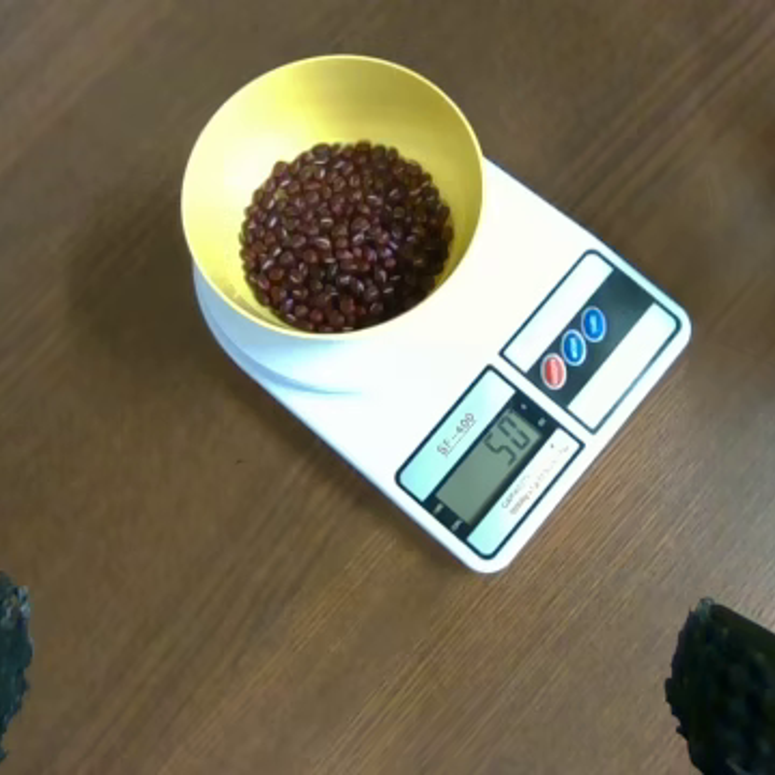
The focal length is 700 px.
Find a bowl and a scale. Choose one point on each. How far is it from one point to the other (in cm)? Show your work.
Bowl: at (330, 97), depth ≈ 29.8 cm
Scale: at (474, 412), depth ≈ 31.1 cm
Gap in the image plane ≈ 14.9 cm
Depth gap = 31.1 - 29.8 = 1.3 cm
Total distance = sqrt(gap in the image plane^2 + depth gap^2) = sqrt(14.9^2 + 1.3^2) = 15.0 cm
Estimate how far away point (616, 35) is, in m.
0.373
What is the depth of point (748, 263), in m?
0.339
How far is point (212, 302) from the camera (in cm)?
31.6
